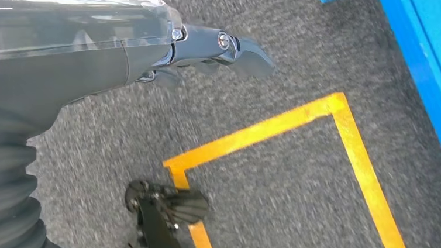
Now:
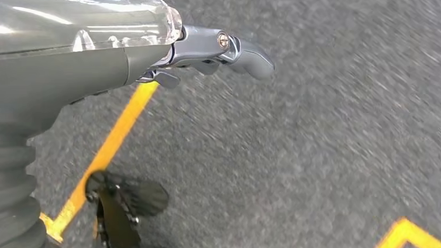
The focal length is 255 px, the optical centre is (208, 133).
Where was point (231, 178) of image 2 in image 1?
[270, 187]
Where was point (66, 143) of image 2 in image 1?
[104, 143]
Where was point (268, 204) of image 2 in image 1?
[310, 217]
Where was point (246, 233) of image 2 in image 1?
[284, 247]
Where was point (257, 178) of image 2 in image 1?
[299, 189]
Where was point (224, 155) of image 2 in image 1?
[264, 162]
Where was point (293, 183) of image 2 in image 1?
[339, 196]
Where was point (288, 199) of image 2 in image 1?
[333, 214]
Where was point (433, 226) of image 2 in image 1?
out of view
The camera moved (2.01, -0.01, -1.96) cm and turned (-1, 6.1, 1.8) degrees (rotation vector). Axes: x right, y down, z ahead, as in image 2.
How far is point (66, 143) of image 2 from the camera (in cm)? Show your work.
In image 1: (104, 143)
Lens distortion: small
Without the rotation = (104, 143) rotated by (1, -6.1, -1.8) degrees = (71, 143)
Shift in x = 71 − 66 = 5 px, too small to triangulate
Depth by eye ≈ 47.1 cm
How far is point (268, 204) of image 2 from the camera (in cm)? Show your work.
In image 1: (310, 217)
Lens distortion: small
Without the rotation = (310, 217) rotated by (1, -6.1, -1.8) degrees = (282, 206)
Shift in x = 282 − 268 = 14 px
Pixels from centre = 282 − 208 = 74 px
Depth = (focal length × move right − pixels from centre × move ahead) ÷ shift = (255 × 2.01 − 74 × (-1.96)) ÷ 14 = (512.55 − (-145.04)) ÷ 14 = 657.59 ÷ 14 = 47.0 cm
